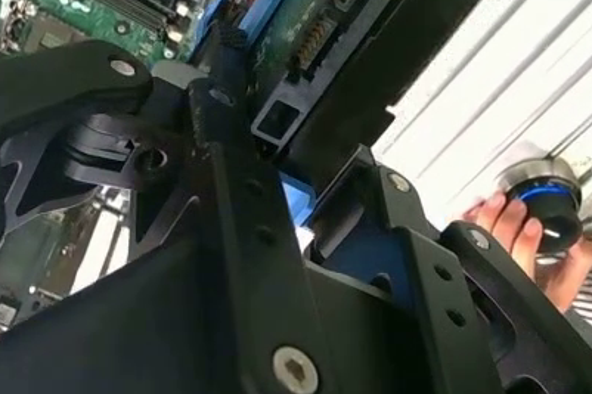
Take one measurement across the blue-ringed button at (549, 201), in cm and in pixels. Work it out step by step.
Real span: about 7.4 cm
Edges: (525, 159), (573, 242)
Span in the image = sqrt((573 - 525)^2 + (242 - 159)^2) = 96 px
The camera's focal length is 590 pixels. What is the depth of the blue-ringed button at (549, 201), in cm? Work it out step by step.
Distance from the camera = focal length * real span / span in the image = 590 * 7.4 / 96 = 45.5 cm
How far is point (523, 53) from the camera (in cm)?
43.9
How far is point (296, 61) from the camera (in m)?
0.120
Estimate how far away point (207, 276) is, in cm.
7.6
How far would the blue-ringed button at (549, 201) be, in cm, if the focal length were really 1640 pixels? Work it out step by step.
Distance from the camera = focal length * real span / span in the image = 1640 * 7.4 / 96 = 126.4 cm
